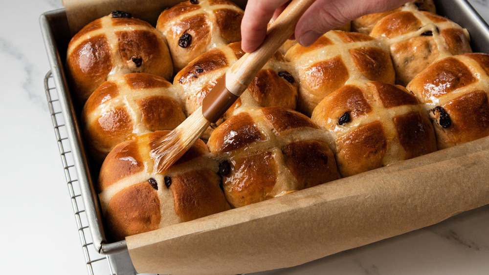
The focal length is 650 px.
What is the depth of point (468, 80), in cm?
42.9
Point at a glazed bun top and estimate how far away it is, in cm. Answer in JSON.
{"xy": [338, 65], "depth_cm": 44.4}
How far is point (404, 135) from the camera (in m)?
0.409
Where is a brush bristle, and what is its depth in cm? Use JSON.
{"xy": [179, 141], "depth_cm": 37.5}
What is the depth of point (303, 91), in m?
0.451
